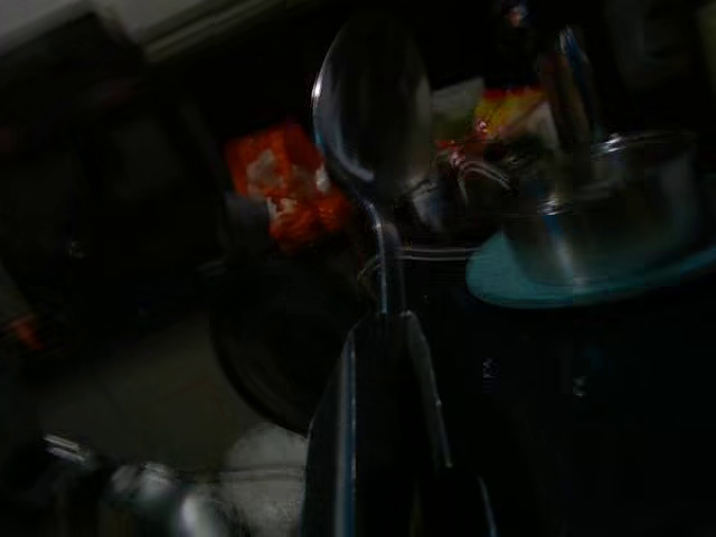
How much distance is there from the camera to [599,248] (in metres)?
0.322

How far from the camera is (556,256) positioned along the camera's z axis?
34.3 centimetres

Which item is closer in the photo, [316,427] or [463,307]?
[316,427]

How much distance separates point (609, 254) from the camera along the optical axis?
0.319 m

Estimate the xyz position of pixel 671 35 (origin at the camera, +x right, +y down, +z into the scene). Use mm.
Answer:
(356, -254, 511)

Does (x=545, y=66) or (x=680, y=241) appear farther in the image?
(x=545, y=66)

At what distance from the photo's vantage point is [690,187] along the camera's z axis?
0.315 metres

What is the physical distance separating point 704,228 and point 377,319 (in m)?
0.326

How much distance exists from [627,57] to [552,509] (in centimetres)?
53.1

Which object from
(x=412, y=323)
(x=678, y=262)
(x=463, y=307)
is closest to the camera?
(x=412, y=323)

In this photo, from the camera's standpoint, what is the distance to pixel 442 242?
1.734 feet

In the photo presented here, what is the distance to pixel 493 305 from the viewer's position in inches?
14.69

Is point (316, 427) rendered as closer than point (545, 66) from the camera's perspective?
Yes

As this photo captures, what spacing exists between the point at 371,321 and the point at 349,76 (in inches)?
3.11

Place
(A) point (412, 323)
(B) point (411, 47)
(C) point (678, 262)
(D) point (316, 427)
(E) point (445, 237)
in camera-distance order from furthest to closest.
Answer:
(E) point (445, 237) > (C) point (678, 262) > (B) point (411, 47) > (A) point (412, 323) > (D) point (316, 427)

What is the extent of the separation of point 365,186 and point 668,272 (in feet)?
0.855

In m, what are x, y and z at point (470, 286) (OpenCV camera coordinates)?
(0.102, 0.023, 0.405)

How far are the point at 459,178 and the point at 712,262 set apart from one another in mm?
295

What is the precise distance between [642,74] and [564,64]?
0.086m

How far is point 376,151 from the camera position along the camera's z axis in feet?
0.438

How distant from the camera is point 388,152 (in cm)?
13.4

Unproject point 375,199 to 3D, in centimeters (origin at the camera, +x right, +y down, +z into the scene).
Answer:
(0.6, -1.8, 13.2)

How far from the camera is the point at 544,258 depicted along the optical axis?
1.161 ft
